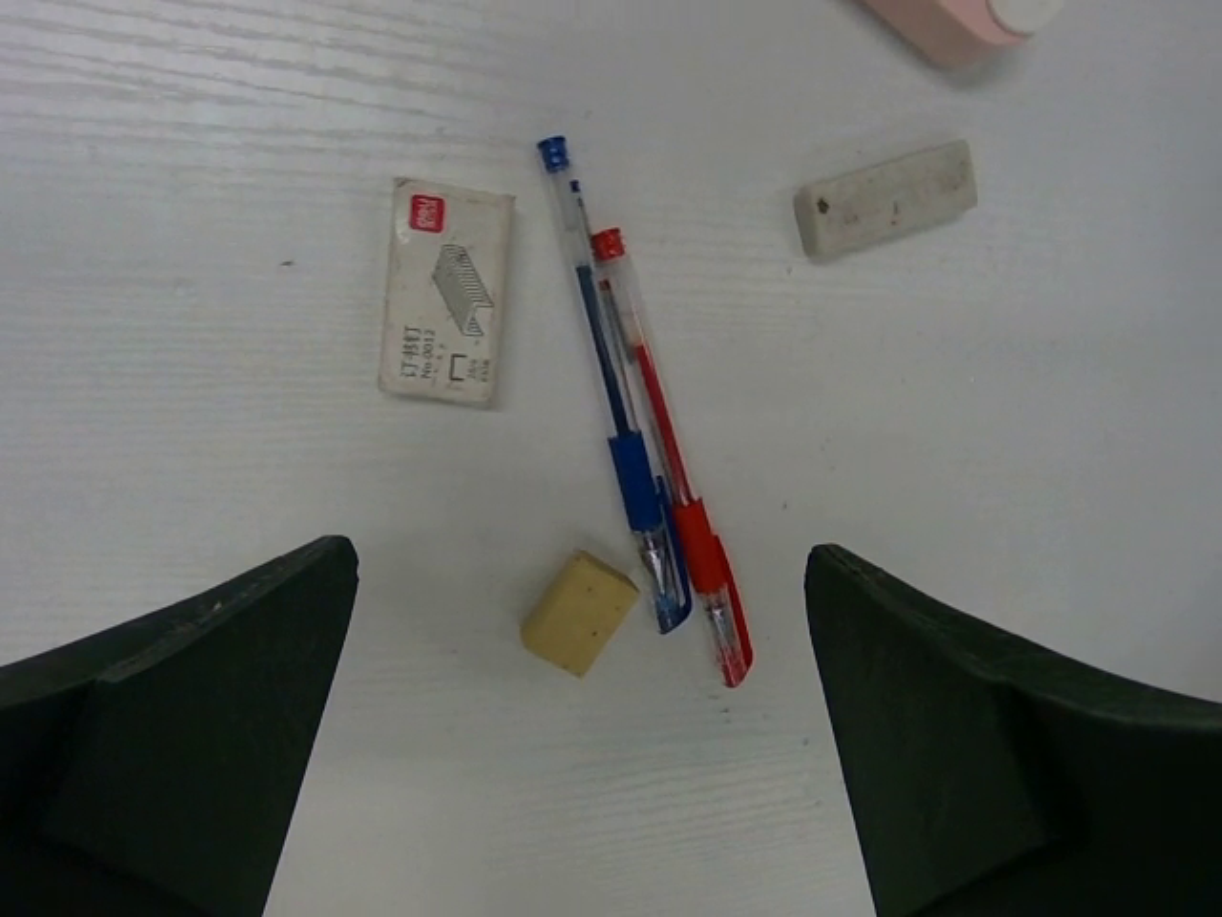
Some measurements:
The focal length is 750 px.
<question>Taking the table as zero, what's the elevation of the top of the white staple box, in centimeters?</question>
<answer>1.5</answer>
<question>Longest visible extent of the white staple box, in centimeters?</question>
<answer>5.3</answer>
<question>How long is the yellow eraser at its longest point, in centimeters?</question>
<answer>3.4</answer>
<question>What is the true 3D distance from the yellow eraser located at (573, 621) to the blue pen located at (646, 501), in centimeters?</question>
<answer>4.2</answer>
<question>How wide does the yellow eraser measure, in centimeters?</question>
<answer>2.4</answer>
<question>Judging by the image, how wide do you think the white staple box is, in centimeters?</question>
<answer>2.9</answer>
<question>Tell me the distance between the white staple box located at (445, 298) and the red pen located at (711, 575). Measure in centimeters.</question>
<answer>11.5</answer>
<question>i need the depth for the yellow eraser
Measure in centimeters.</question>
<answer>22.1</answer>
